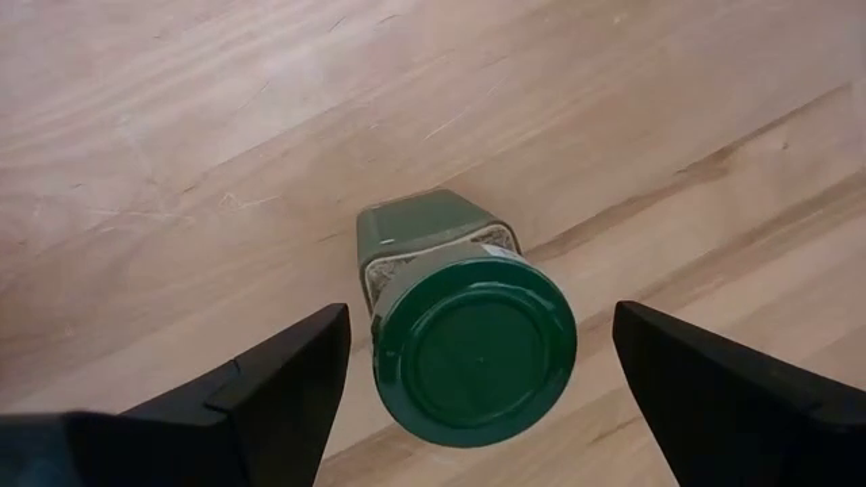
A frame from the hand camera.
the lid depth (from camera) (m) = 0.09
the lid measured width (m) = 0.04
